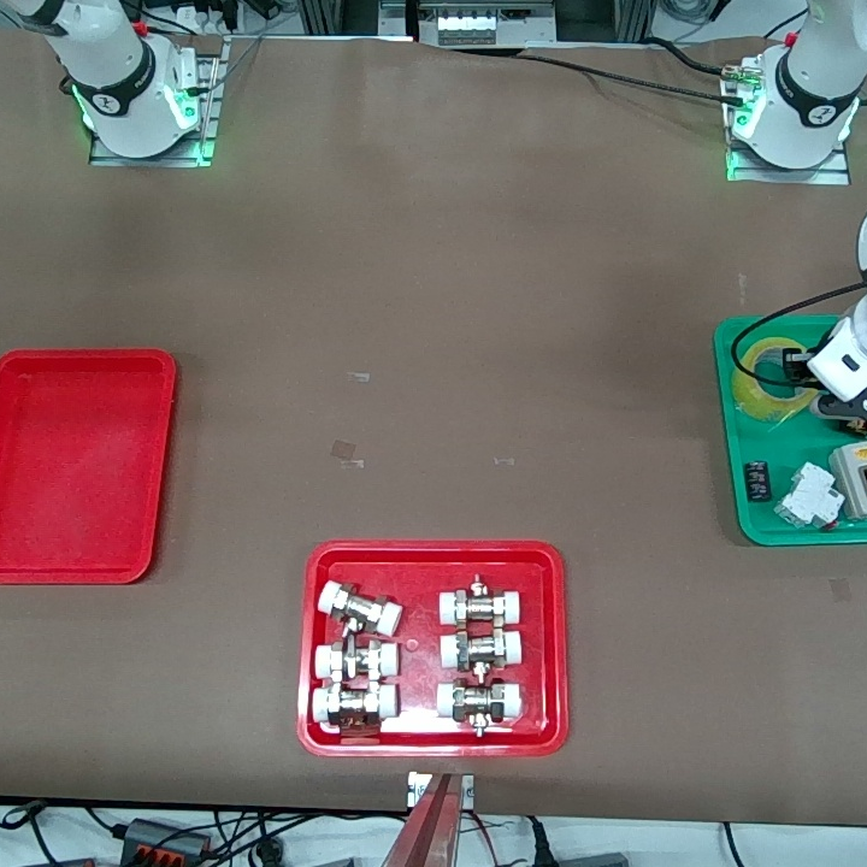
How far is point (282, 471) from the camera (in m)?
1.102
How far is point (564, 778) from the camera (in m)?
0.973
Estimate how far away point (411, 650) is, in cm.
102.1
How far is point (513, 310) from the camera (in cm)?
118.2
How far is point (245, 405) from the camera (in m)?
1.134
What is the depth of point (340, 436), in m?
1.122
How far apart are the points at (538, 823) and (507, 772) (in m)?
0.068
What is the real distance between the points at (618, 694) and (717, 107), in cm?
94.3
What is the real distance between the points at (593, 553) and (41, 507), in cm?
75.9
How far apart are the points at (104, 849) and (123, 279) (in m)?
0.785
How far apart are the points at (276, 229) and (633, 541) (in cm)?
72.0
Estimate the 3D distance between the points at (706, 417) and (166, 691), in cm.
81.8
